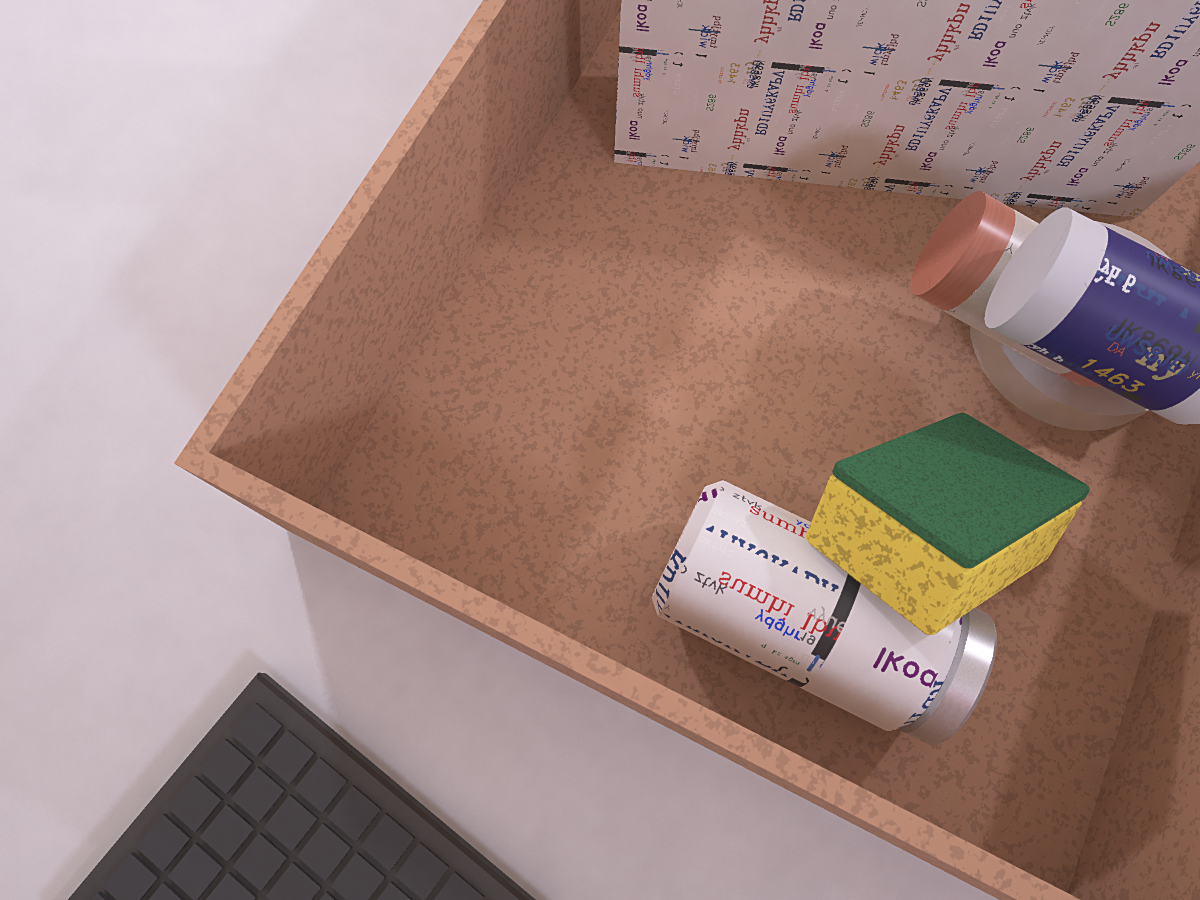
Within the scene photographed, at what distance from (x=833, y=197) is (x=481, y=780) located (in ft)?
1.15

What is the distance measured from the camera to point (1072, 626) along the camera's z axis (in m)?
0.41

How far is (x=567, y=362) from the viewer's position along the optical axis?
44.8 centimetres

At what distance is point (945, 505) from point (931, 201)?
8.81 inches

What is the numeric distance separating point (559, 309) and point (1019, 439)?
0.798 ft

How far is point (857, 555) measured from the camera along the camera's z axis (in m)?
0.34

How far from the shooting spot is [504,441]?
435mm

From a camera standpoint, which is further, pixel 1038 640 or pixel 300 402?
pixel 1038 640

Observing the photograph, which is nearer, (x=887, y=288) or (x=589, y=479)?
(x=589, y=479)

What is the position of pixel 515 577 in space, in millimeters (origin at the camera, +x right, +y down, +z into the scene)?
(-40, 61, 416)

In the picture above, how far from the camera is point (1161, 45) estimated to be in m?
0.36

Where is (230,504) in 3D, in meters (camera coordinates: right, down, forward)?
(-0.182, 0.027, 0.428)

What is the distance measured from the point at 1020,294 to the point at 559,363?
8.46 inches

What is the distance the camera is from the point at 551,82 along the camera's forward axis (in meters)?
0.46

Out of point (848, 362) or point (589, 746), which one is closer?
point (589, 746)

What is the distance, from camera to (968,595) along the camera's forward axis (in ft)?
1.06

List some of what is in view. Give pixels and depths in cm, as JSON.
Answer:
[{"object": "jar", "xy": [818, 620], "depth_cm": 34.8}]

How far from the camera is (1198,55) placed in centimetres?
36.4
